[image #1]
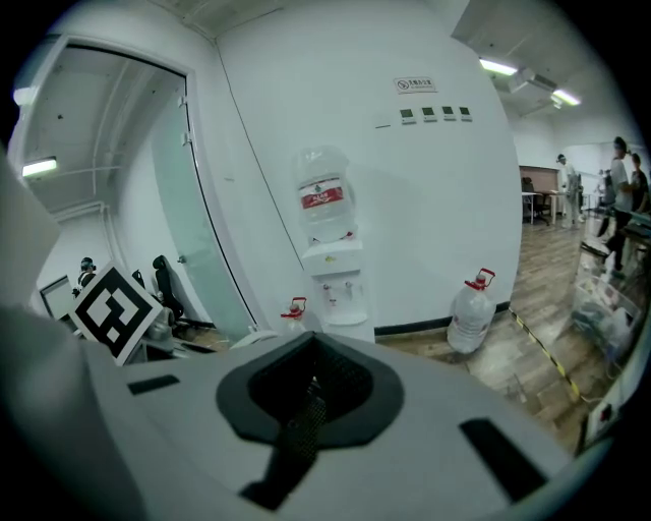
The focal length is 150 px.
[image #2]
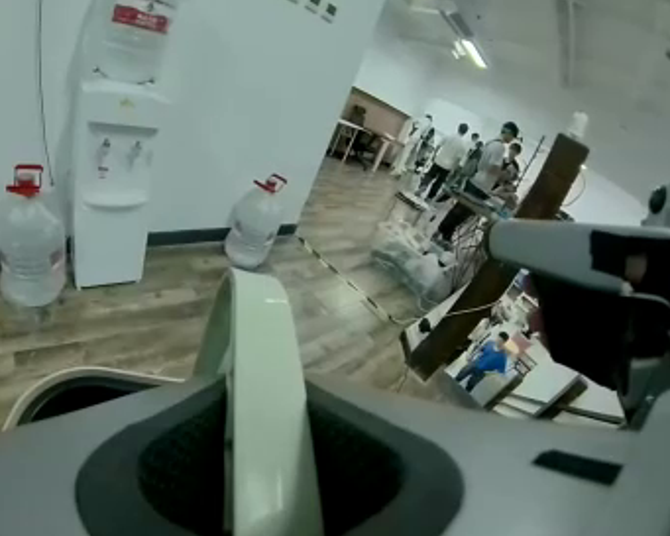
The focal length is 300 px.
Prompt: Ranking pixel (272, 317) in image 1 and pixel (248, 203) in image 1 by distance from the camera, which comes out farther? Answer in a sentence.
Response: Pixel (272, 317) in image 1 is the more distant one.

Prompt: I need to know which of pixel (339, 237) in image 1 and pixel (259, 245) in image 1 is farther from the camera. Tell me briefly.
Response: Looks like pixel (259, 245) in image 1.

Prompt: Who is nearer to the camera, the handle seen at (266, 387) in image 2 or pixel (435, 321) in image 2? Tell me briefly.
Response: The handle seen at (266, 387) in image 2, it seems.

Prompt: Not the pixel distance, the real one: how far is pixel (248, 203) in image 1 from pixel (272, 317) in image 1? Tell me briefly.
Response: Just about 32.8 in.

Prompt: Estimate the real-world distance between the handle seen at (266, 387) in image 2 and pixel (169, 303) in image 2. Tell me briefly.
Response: Roughly 49.0 in.

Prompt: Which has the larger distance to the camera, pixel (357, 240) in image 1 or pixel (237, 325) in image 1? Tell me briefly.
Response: Pixel (237, 325) in image 1, I'd say.

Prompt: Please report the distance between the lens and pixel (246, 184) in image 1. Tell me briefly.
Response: Somewhere near 34.7 in.

